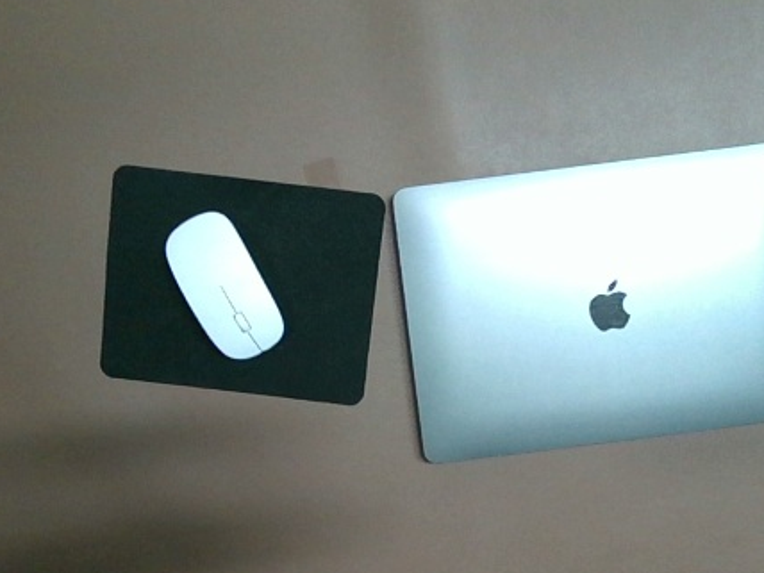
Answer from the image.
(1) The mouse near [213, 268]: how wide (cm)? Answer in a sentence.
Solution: Side to side, the width of the mouse near [213, 268] is about 6 cm.
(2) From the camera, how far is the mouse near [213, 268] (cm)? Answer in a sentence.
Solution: The estimated depth of the mouse near [213, 268] from the camera is 51 cm.
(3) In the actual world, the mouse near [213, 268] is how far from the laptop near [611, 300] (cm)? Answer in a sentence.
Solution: Between the mouse near [213, 268] and the laptop near [611, 300], the distance is 30 cm.
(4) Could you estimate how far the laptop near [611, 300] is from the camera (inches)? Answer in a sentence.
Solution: In this image, the depth of the laptop near [611, 300] is roughly 21 in.
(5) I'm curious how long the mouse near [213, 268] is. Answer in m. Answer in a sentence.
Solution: Measured end to end, the mouse near [213, 268] is approximately 0.11 m.
